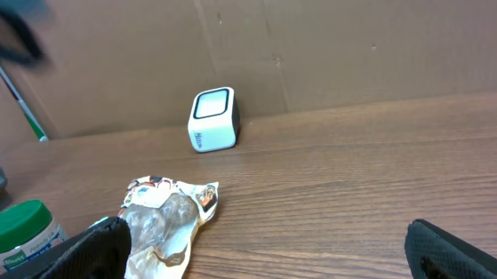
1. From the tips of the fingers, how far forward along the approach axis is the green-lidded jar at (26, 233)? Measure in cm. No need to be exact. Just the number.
17
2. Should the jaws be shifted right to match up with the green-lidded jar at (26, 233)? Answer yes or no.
No
